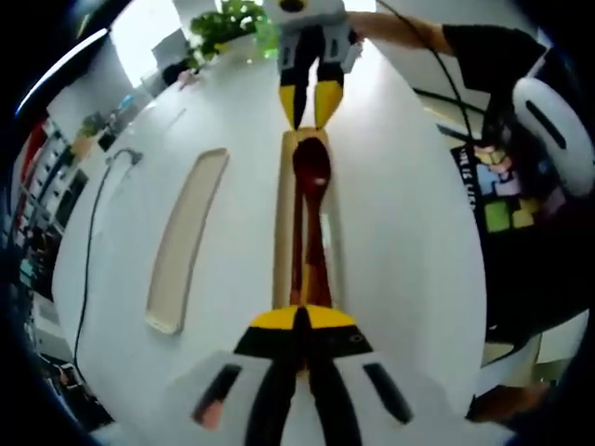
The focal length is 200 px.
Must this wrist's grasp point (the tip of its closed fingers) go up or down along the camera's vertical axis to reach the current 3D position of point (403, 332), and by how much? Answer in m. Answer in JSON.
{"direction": "down", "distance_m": 0.035}

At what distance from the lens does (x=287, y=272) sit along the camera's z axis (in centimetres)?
15.3

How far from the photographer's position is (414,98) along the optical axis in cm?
27.7

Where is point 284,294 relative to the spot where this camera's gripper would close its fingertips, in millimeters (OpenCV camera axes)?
(-12, 8, 20)

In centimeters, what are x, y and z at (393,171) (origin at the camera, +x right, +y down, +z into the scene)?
(9.7, -5.2, 19.1)

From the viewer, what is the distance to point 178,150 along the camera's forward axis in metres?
0.283

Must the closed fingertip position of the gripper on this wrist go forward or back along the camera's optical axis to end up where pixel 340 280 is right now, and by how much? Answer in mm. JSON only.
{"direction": "forward", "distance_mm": 21}

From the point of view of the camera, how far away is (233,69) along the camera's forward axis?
0.556 meters

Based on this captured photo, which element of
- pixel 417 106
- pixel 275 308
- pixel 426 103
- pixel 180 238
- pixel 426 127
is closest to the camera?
pixel 275 308

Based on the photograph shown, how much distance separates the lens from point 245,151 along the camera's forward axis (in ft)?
0.787

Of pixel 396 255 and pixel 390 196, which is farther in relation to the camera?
pixel 390 196

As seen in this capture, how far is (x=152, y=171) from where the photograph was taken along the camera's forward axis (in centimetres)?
27.1

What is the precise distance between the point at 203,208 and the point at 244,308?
0.406 feet

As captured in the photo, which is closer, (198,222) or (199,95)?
(198,222)

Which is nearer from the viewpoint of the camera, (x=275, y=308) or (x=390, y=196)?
(x=275, y=308)

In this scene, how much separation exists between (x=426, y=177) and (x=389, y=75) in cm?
35.2

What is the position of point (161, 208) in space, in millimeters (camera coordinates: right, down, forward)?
(-197, -16, 216)

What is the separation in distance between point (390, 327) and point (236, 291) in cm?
12.8

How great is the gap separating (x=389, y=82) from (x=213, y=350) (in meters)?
0.529

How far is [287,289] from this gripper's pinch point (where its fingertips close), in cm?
2.5

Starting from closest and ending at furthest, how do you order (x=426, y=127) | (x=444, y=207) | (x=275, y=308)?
(x=275, y=308), (x=444, y=207), (x=426, y=127)

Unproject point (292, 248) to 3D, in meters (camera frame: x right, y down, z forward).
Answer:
(-0.010, 0.024, 0.163)

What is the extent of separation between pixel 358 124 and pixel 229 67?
29.53 inches

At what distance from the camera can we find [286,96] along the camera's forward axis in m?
0.163

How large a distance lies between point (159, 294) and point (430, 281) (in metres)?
0.263

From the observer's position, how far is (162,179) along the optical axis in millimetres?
250

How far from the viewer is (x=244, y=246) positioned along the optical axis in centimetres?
17.1
